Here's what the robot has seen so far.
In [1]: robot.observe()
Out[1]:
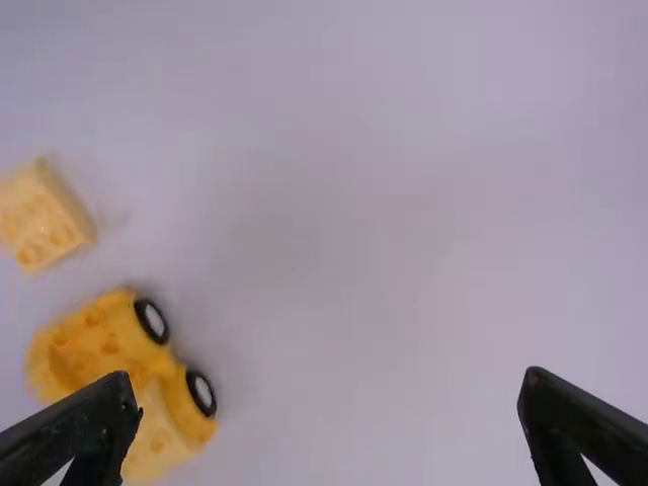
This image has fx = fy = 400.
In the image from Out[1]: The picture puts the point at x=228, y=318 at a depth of 223 millimetres.
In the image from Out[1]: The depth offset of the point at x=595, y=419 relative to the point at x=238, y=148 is -146 millimetres.
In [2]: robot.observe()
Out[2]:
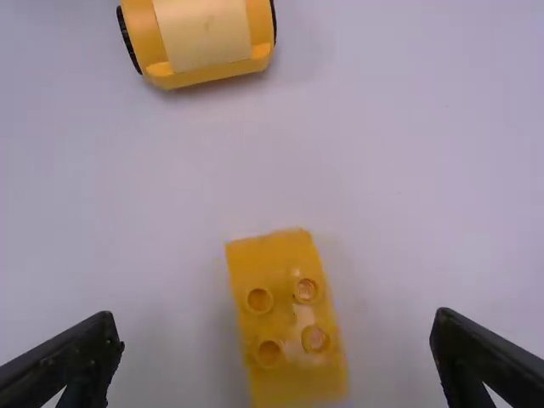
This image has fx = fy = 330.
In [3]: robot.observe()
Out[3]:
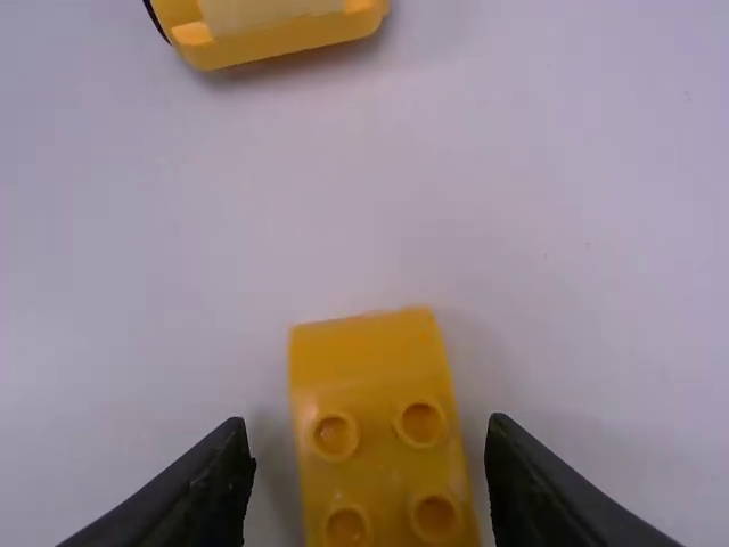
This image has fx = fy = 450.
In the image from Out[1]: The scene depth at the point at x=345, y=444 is 246 millimetres.
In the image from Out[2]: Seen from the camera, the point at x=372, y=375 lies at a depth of 124 millimetres.
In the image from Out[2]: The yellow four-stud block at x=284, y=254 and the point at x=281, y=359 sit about 32 millimetres from each other.
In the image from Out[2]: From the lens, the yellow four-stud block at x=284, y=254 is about 112 millimetres away.
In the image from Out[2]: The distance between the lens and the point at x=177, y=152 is 142 millimetres.
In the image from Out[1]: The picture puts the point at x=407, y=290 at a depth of 242 millimetres.
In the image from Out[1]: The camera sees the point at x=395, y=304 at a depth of 241 millimetres.
